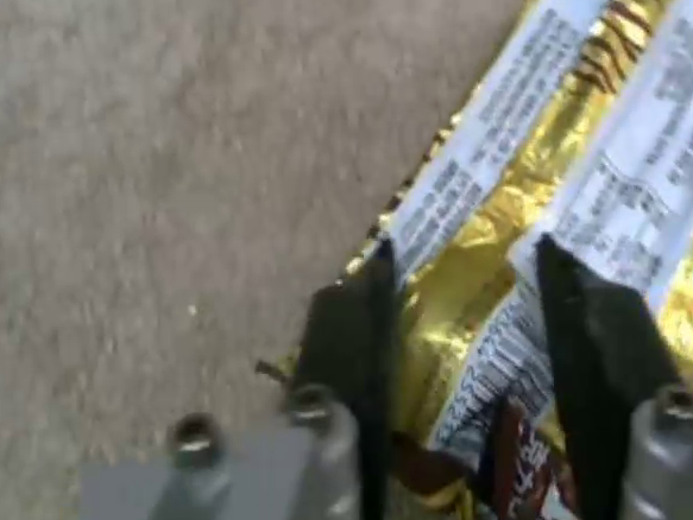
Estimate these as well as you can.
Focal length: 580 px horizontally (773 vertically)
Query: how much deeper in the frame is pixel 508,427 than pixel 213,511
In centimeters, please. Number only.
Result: 3.2
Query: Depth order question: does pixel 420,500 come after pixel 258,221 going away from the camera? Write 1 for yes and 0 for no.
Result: 0
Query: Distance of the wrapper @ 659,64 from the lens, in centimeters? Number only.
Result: 13.5
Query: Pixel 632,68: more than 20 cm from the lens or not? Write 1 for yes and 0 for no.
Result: 0
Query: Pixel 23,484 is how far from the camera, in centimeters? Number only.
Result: 12.7
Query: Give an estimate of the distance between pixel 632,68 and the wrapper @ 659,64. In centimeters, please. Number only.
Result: 0.7
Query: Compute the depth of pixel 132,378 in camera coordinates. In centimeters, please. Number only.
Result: 13.3
